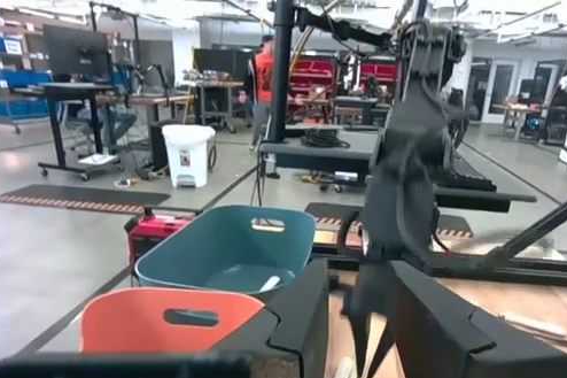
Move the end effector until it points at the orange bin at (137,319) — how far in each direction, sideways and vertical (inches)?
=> Left by 8.3 inches / down by 7.3 inches
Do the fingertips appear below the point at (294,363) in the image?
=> No
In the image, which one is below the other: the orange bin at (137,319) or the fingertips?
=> The orange bin at (137,319)
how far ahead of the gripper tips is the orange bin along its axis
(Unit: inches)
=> 9.0 inches
